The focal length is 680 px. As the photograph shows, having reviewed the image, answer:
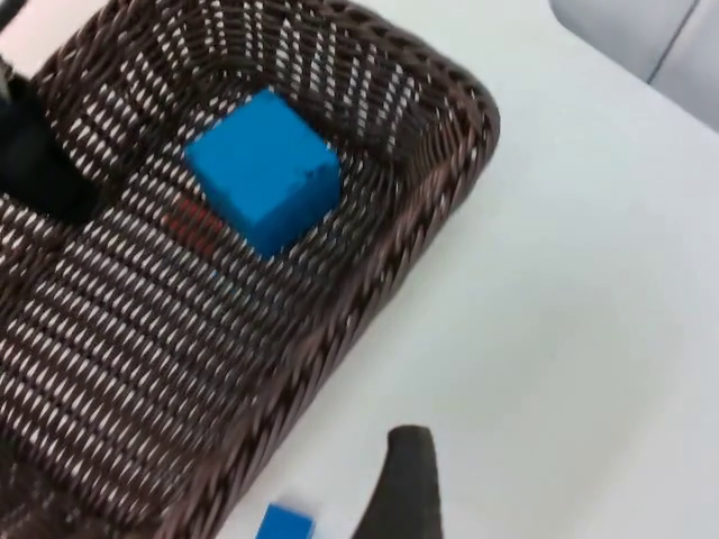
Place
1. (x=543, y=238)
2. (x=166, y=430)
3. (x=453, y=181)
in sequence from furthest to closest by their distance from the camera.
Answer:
1. (x=543, y=238)
2. (x=166, y=430)
3. (x=453, y=181)

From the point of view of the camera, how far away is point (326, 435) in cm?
45.4

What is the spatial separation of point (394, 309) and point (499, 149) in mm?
166

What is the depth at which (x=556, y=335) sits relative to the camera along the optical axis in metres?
0.488

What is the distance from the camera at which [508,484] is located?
44.3 cm

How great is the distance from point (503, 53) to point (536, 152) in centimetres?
10.5

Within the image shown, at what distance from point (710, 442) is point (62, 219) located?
1.376ft

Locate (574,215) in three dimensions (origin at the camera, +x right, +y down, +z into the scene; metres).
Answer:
(0.167, -0.057, 0.530)

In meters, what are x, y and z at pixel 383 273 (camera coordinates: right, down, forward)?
(0.011, -0.007, 0.305)

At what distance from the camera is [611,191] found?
54.1cm

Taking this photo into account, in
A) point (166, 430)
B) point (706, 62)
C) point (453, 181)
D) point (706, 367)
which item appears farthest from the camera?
point (706, 62)

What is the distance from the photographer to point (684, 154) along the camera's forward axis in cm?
55.7

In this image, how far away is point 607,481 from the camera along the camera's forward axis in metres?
0.446

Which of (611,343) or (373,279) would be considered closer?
(373,279)

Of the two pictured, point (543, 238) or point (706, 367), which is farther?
point (543, 238)

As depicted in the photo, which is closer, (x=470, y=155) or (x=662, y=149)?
(x=470, y=155)

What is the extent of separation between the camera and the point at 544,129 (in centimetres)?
56.4

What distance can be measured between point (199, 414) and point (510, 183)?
29.4 centimetres

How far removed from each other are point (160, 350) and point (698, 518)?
36.3cm

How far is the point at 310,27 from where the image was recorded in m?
0.426

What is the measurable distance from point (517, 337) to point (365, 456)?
0.450 ft

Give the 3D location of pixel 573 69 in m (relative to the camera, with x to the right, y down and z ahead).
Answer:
(0.184, -0.189, 0.592)

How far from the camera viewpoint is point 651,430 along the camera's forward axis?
0.461 metres
